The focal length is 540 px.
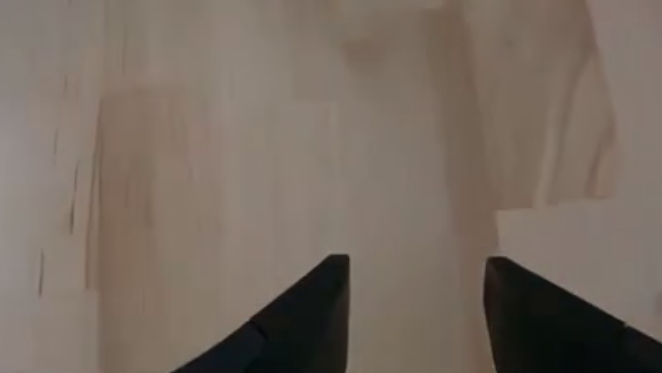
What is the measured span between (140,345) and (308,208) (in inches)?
2.81

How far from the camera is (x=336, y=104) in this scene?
0.194 m

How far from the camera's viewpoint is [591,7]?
19.0cm

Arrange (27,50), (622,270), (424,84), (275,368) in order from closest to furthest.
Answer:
(275,368) → (622,270) → (424,84) → (27,50)

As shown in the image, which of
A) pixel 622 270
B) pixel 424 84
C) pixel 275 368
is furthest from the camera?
pixel 424 84

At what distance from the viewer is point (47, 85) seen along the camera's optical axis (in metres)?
0.210

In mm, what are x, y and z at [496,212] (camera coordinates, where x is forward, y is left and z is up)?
(178, -56, -9)

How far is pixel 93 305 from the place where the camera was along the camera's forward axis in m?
0.188

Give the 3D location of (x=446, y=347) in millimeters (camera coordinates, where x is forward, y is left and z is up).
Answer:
(170, -37, -52)

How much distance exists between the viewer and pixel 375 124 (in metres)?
0.190

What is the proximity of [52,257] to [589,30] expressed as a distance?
206mm

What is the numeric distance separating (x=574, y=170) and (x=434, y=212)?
0.050 metres

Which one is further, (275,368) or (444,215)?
(444,215)

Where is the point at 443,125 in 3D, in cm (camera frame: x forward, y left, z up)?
(18.7, -4.0, 2.1)

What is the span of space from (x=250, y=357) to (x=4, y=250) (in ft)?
0.548

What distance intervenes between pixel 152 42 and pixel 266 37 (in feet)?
0.143

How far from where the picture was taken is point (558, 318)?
0.074 meters

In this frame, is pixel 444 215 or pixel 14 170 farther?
pixel 14 170

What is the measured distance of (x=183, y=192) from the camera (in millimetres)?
193

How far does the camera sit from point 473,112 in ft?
0.612

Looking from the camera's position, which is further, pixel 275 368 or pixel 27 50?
pixel 27 50

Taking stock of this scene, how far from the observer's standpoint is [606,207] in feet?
0.568

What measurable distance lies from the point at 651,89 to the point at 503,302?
0.134 m
